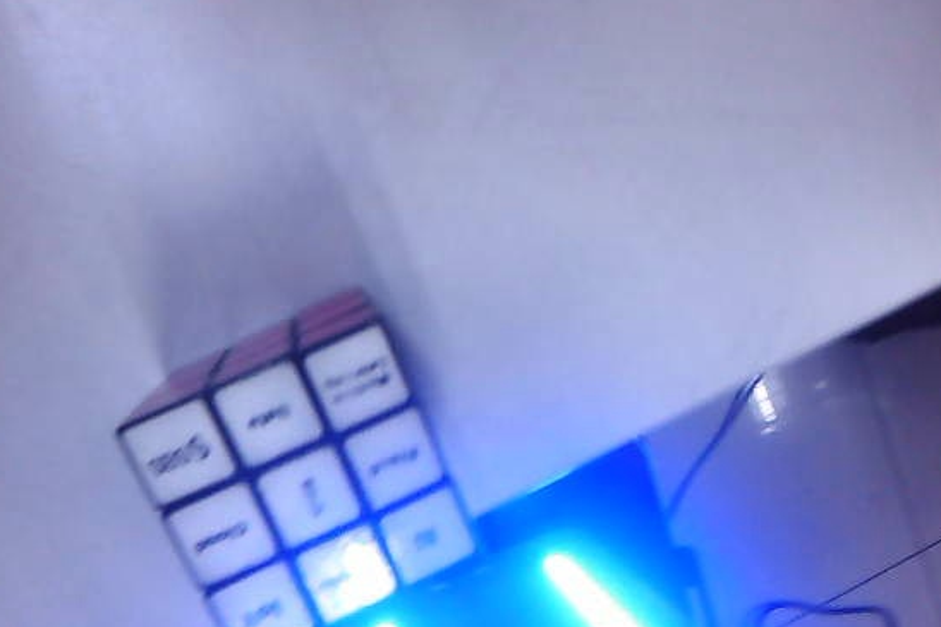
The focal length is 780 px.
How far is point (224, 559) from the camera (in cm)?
16.3
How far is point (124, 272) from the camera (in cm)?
20.6
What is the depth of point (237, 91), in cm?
20.2
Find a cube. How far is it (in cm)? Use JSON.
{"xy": [224, 536], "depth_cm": 16.3}
